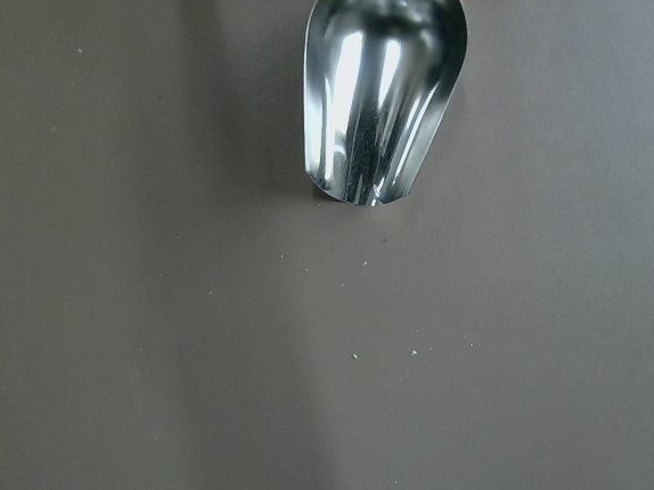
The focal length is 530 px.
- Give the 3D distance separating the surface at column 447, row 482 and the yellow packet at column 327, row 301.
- No yellow packet in view.
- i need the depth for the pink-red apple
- Not in frame.
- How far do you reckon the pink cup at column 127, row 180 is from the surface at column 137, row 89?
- Not in view.
